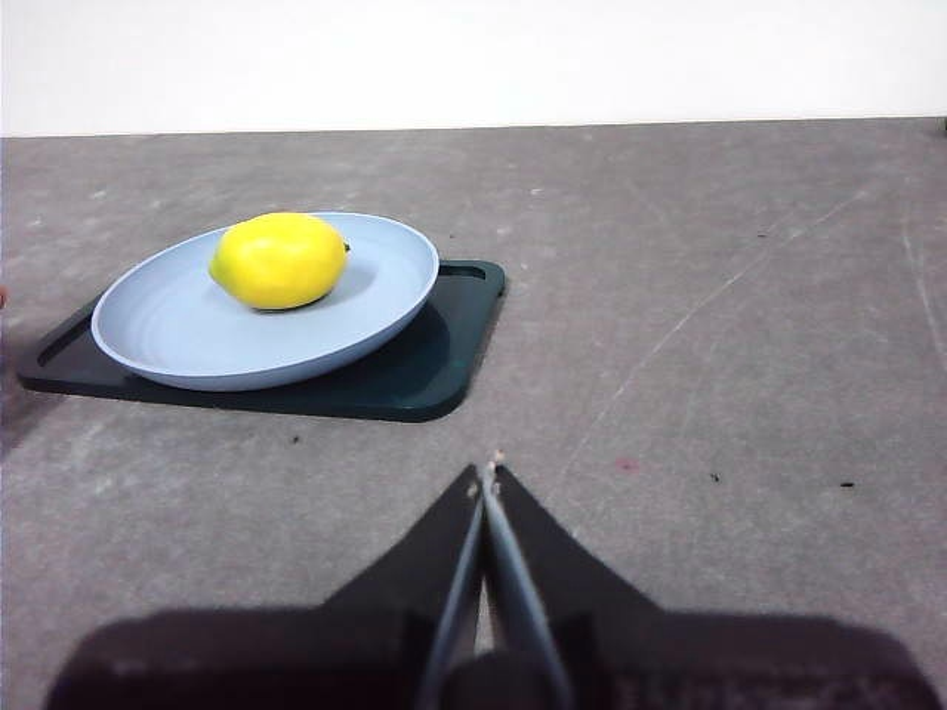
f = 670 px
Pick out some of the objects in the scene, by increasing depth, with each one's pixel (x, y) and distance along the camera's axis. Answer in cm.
1. black tray: [423, 373], 35.3 cm
2. yellow lemon: [271, 261], 38.1 cm
3. light blue plate: [166, 320], 40.7 cm

